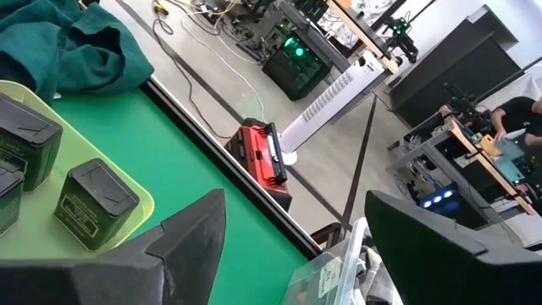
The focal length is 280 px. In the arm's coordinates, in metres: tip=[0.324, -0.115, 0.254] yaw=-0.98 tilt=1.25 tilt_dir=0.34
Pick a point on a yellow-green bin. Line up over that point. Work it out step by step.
Yellow-green bin: at (128, 181)
Spot straight below the gripper: below the image
Gap right in the image: about -0.055 m
Gap up in the image: about 0.113 m
Image right, in the arm's axes = (cos(yaw), sin(yaw)) = (cos(-0.98), sin(-0.98)) = (0.557, -0.830)
Image up, in the arm's axes = (-sin(yaw), cos(yaw)) = (0.830, 0.557)
Move = gap right * image right + gap up * image up = -0.055 * (0.557, -0.830) + 0.113 * (0.830, 0.557) = (0.063, 0.109) m
Goal = tip + move = (0.324, -0.115) + (0.063, 0.109) = (0.387, -0.006) m
Length of the move = sqrt(0.063^2 + 0.109^2) = 0.126 m
Already lined up (within 0.02 m)? 0.126 >= 0.02, so no
